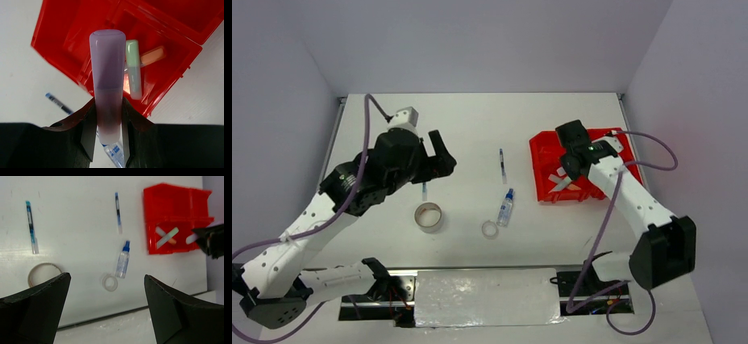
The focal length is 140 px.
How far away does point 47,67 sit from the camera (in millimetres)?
353

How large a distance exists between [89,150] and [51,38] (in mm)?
251

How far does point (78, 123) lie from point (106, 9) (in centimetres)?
24.9

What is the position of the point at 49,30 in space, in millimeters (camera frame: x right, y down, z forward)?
(-123, -99, 255)

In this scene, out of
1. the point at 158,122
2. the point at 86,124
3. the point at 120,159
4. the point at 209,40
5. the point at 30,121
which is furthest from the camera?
the point at 30,121

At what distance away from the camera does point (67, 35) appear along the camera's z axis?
0.302 meters

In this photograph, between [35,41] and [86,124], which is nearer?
[86,124]

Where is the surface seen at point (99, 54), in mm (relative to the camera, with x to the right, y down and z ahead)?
(-10, -19, 92)

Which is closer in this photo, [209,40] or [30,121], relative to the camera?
[209,40]

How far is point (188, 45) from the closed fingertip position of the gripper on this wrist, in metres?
0.116

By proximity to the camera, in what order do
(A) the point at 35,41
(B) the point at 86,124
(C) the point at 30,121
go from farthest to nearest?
1. (C) the point at 30,121
2. (A) the point at 35,41
3. (B) the point at 86,124

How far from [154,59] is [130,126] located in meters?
0.186

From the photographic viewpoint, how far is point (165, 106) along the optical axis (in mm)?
271

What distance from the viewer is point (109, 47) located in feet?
0.297

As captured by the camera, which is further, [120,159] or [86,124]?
[120,159]

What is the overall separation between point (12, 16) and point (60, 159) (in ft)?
1.446

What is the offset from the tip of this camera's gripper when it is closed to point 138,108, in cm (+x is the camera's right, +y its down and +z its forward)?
(5.2, 3.1, 12.3)

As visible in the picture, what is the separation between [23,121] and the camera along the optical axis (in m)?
0.443

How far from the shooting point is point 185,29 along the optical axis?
16.2 cm

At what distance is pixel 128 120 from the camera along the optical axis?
86 mm

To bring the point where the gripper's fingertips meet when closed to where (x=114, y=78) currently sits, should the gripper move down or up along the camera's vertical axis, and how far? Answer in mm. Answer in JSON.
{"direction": "up", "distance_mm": 23}

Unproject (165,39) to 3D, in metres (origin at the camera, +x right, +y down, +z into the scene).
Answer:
(0.085, -0.073, 0.232)

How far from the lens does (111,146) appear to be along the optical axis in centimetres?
33.6

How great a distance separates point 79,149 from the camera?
68 millimetres

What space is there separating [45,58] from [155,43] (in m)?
0.222

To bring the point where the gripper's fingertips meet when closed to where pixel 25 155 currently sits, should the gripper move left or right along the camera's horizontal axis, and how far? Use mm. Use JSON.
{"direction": "left", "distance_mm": 16}

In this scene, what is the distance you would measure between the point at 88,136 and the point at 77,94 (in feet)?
0.855
